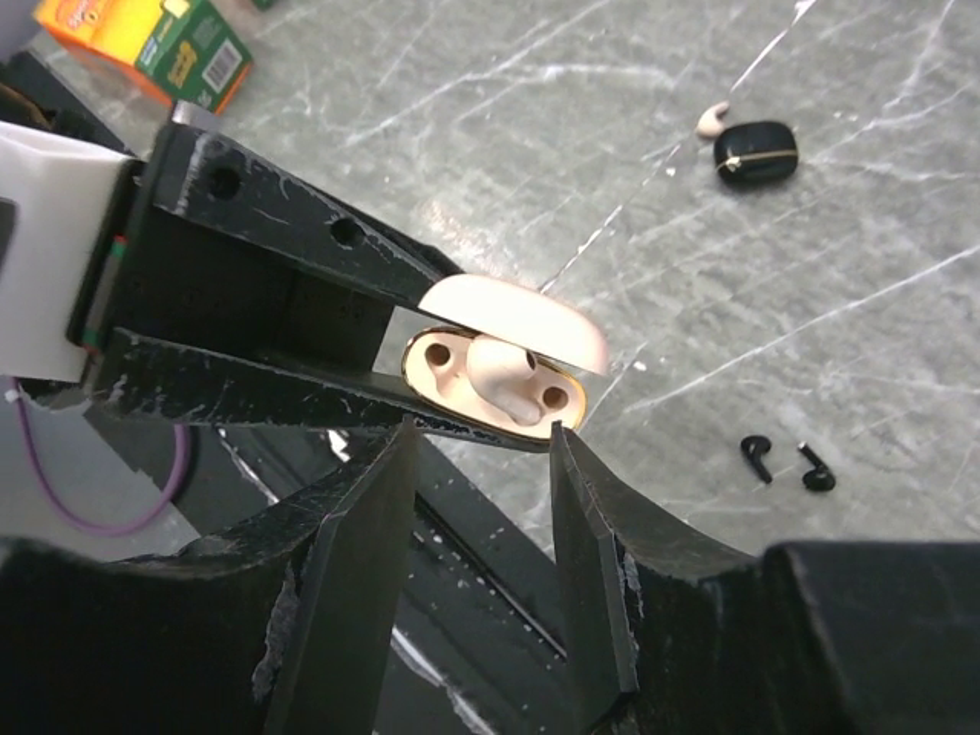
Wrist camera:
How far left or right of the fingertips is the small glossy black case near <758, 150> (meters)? right by 0.174 meters
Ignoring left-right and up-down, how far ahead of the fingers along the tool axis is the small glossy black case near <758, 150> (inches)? ~11.2 inches
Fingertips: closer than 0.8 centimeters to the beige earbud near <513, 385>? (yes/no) no
